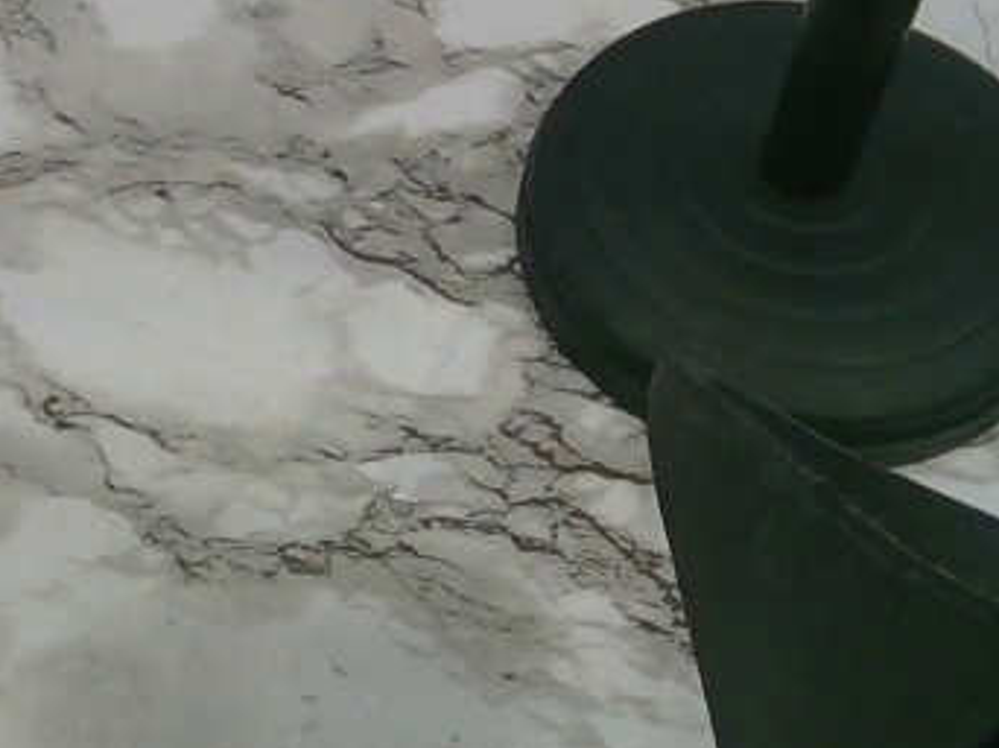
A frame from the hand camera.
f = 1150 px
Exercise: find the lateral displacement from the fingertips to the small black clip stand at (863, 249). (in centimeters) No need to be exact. Something like 10 centimeters to the right.
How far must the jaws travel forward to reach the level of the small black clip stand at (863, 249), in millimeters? Around 55 millimeters forward.
